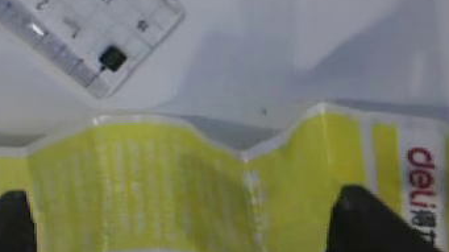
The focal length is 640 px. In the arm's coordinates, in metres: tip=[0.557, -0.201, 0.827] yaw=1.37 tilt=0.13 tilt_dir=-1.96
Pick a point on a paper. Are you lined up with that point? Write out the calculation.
Paper: at (156, 182)
Spot straight below the gripper: (190, 138)
Error right in the picture ≈ -0.008 m
Error up in the picture ≈ -0.014 m
Picture right, in the arm's axes = (cos(yaw), sin(yaw)) = (cos(1.37), sin(1.37)) = (0.199, 0.980)
Picture up, in the arm's axes = (-sin(yaw), cos(yaw)) = (-0.980, 0.199)
Move = error right × picture right + error up × picture up = -0.008 × (0.199, 0.980) + (-0.014) × (-0.980, 0.199) = (0.012, -0.011) m
Goal = tip + move = (0.557, -0.201) + (0.012, -0.011) = (0.569, -0.212) m
Distance to move = √(0.012² + (-0.011)²) = 0.016 m
Lined up (within 0.02 m)? 0.016 < 0.02, so yes
